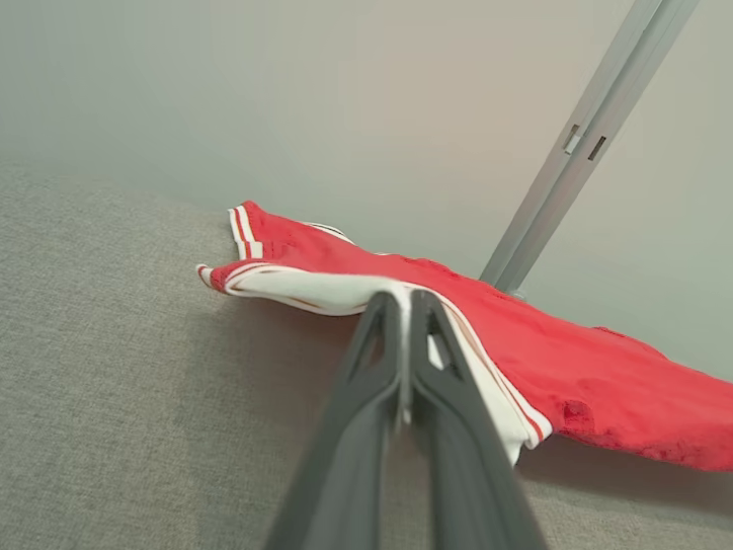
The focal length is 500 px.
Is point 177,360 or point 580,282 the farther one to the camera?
point 580,282

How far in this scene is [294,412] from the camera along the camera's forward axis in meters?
0.239

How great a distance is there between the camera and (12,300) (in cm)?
23.9

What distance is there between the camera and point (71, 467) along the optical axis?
183mm

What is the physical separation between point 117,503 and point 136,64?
57.0 cm

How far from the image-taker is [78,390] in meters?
0.210

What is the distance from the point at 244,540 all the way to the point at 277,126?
0.545m

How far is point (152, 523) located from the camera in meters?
0.177

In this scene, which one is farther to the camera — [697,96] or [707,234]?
[707,234]

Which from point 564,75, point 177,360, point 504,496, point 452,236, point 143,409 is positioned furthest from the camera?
point 452,236

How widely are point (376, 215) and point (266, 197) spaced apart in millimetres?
154

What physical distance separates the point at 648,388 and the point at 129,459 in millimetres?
268

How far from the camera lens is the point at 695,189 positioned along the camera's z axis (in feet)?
2.273

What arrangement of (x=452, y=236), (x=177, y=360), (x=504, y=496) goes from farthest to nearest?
(x=452, y=236)
(x=177, y=360)
(x=504, y=496)

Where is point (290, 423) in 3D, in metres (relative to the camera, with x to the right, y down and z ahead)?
(-0.036, 0.070, 0.232)

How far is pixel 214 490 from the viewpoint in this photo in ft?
0.637

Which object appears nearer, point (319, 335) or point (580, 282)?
point (319, 335)

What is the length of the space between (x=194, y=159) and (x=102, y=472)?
0.540 meters

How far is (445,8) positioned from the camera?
0.572 meters

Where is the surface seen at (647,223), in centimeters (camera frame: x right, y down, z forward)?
(42.1, -7.8, 72.0)

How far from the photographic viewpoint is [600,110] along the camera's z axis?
639 millimetres

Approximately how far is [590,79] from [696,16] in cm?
14.3

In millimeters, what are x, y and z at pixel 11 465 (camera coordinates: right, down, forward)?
(-128, 69, 176)
